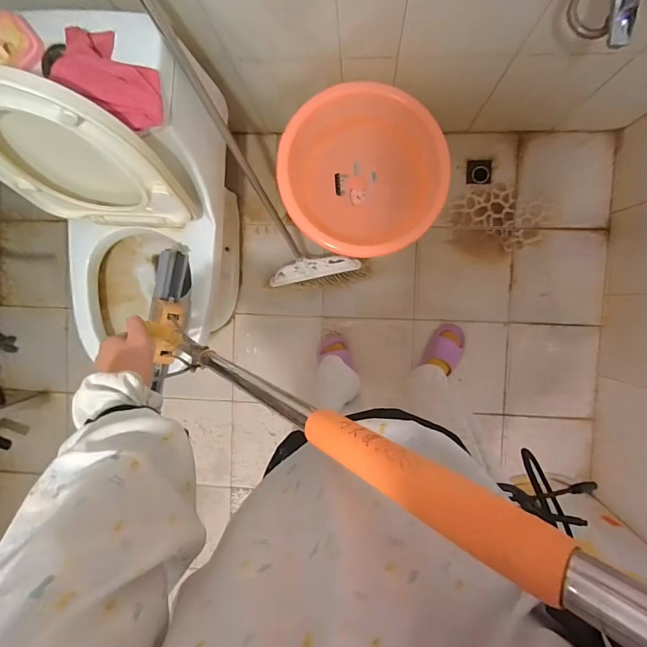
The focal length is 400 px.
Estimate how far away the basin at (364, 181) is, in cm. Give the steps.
Edge pixels: (363, 82), (363, 258)
True size ≈ 38.1 cm
Apparent size = 258 − 82 = 176 px
Depth = focal length × true size ÷ apparent size = 400 × 38.1 ÷ 176 = 86.6 cm
